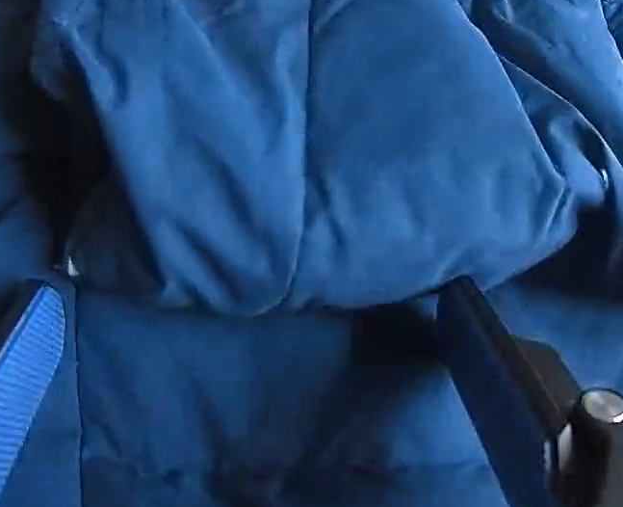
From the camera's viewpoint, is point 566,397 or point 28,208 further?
point 28,208

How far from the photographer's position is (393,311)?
0.128 meters

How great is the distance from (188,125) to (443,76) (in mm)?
52

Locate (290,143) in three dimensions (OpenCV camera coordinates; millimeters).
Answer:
(-4, -20, 105)

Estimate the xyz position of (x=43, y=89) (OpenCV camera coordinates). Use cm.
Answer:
(-5.2, -3.1, 10.4)

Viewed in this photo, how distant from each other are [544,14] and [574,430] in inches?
4.60

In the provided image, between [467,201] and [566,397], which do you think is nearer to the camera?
[566,397]

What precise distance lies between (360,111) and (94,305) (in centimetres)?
6.8

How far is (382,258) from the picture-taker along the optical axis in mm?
107

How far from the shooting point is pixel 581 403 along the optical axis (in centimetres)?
7.9

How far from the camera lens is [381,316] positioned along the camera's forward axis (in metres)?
0.128

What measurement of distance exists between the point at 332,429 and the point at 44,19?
0.101 metres

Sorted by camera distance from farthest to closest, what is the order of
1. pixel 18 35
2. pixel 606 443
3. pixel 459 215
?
1. pixel 18 35
2. pixel 459 215
3. pixel 606 443

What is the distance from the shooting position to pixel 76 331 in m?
0.118

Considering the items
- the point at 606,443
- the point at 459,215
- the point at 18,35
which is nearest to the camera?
the point at 606,443

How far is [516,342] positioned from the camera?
0.095 m

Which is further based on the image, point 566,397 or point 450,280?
point 450,280

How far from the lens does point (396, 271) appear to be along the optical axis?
0.358 feet

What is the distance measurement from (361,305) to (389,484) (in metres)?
0.037

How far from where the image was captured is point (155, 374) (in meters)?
0.117

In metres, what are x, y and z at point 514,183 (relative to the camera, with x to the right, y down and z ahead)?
(0.040, -0.012, 0.112)

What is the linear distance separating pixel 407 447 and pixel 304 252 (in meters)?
0.047

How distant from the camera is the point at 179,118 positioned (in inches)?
4.00
